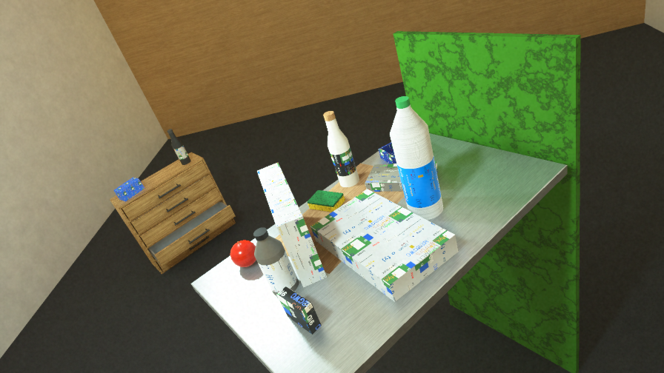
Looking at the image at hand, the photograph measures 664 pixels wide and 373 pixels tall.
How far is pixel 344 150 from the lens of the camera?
51.33 inches

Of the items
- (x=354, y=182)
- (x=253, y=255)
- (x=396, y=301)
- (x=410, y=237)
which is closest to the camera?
(x=396, y=301)

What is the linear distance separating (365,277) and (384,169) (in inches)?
16.09

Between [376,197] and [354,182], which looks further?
[354,182]

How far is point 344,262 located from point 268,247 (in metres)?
0.195

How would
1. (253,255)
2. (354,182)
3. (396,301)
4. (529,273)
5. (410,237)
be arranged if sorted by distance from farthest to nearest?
(529,273) > (354,182) > (253,255) > (410,237) > (396,301)

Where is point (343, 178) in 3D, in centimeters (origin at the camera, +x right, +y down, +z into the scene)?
(3.4, -2.3, 135.2)

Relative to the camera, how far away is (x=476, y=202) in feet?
3.754

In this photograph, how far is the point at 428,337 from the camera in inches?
76.66

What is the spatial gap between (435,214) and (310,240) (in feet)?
1.090

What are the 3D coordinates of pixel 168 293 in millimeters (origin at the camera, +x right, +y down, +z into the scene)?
(-954, 625, 2689)

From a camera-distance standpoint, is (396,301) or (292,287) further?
(292,287)

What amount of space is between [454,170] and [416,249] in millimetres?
380

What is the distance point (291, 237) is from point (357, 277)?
0.182 meters

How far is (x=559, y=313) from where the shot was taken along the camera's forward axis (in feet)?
5.019

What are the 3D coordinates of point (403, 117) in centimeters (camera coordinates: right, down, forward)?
(15.8, -15.3, 101.8)

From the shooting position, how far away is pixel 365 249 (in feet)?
3.389

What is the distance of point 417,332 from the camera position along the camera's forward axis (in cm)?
198.1

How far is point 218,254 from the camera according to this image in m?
2.868

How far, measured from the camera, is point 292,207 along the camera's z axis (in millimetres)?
1013

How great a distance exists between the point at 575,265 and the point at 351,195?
0.696 metres

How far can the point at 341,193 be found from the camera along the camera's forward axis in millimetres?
1299
